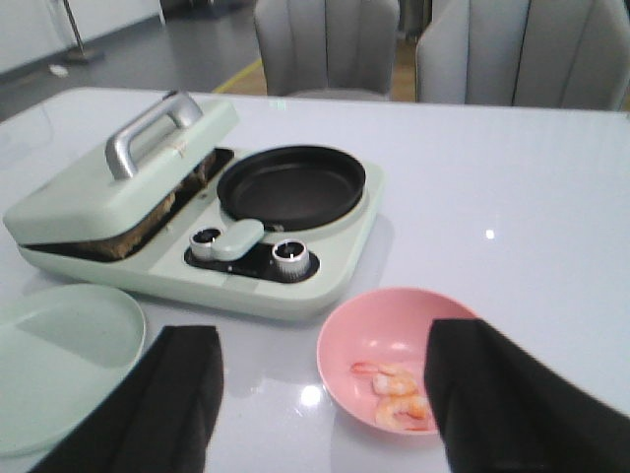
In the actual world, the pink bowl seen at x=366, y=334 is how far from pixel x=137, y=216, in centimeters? 23.0cm
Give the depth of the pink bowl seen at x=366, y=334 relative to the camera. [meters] 0.405m
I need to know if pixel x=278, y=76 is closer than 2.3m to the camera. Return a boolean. true
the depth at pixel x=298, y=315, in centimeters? 42.1cm
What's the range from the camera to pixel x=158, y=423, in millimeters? 75mm
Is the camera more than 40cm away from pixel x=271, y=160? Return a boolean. true
